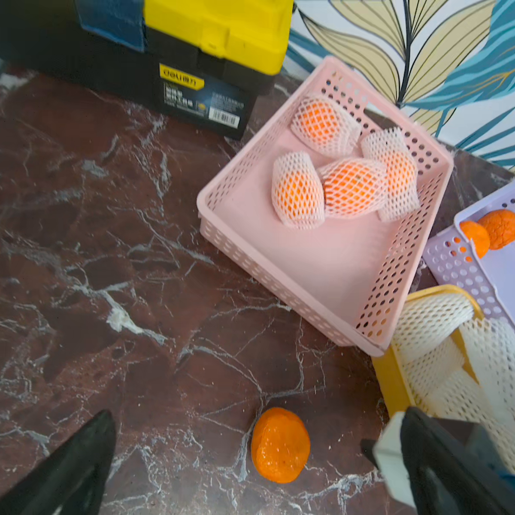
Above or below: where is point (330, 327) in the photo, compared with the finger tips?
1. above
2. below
1.

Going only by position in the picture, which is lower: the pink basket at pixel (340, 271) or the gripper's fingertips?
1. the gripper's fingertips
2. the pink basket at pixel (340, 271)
1.

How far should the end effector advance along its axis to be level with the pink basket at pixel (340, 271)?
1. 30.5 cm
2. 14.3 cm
1.

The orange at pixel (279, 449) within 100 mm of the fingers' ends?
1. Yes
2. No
2.

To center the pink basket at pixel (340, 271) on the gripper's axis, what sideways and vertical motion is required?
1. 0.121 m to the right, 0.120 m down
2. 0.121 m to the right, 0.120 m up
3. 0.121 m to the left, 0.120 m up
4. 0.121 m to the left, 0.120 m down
1.

